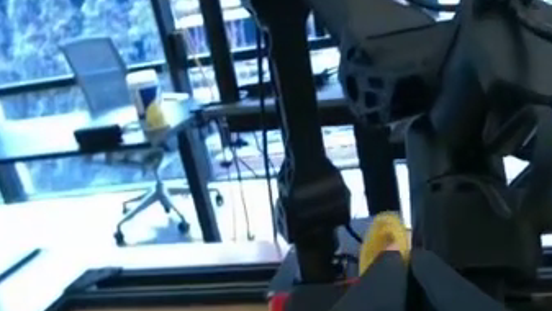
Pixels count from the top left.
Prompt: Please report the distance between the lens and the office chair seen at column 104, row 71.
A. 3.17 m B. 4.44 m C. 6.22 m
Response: A

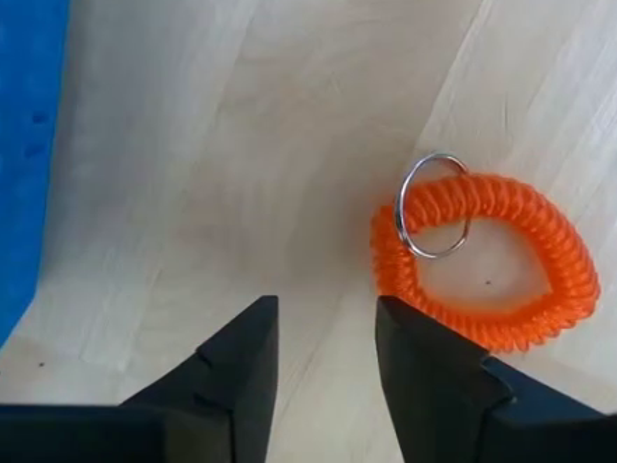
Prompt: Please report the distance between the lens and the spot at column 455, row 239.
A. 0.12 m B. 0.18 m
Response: A

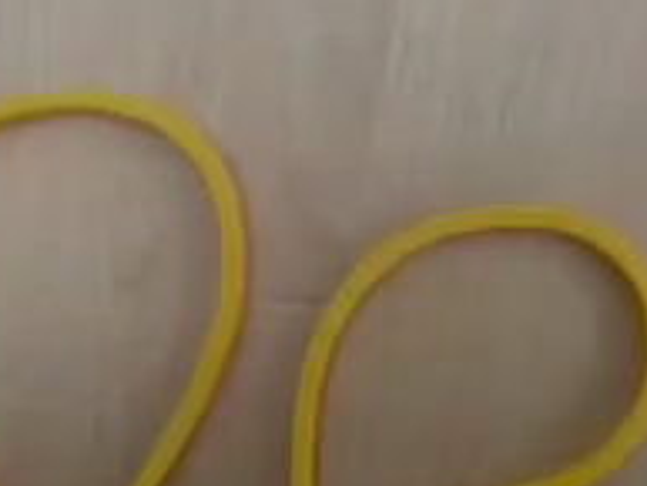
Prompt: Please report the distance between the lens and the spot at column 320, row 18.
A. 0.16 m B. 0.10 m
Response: B

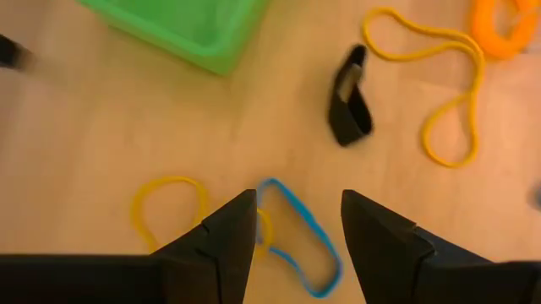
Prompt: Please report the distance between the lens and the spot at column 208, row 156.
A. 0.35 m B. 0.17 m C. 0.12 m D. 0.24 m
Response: B

